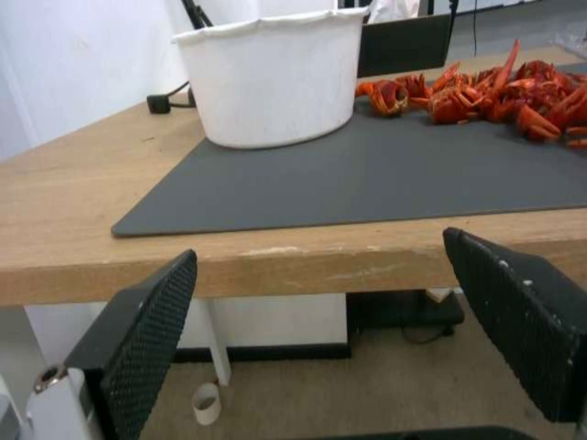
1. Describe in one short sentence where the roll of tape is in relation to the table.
The roll of tape is on the floor under the table.
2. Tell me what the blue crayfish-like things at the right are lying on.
They're red, and on a dark grey mat.
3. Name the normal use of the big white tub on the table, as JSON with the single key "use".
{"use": "holding or carrying things"}
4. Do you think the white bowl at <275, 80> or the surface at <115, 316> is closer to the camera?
The surface at <115, 316> sits closer.
